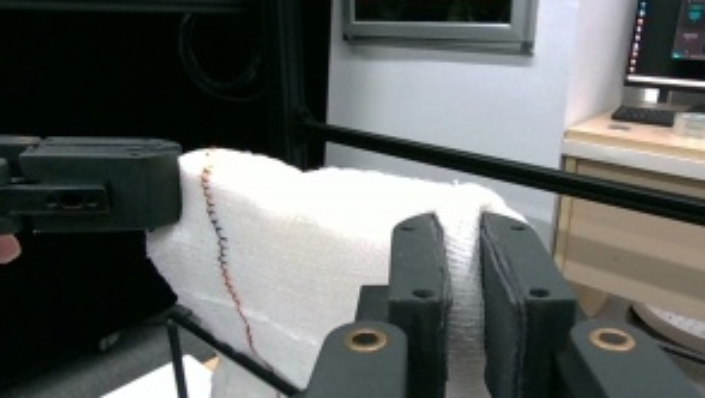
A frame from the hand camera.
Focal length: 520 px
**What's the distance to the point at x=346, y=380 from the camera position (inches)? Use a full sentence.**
The point at x=346, y=380 appears at a camera distance of 2.4 inches.

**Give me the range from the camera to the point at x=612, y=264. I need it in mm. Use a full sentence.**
The point at x=612, y=264 lies at roughly 1287 millimeters from the camera.

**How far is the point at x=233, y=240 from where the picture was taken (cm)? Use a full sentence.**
Relative to the camera, the point at x=233, y=240 sits at a depth of 16.4 centimeters.

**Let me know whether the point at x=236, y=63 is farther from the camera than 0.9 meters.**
Yep.

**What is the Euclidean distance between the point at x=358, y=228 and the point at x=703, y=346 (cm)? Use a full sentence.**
The point at x=358, y=228 and the point at x=703, y=346 sit about 173.9 centimeters from each other.

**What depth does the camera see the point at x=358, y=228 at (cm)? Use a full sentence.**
The point at x=358, y=228 appears at a camera distance of 12.2 centimeters.

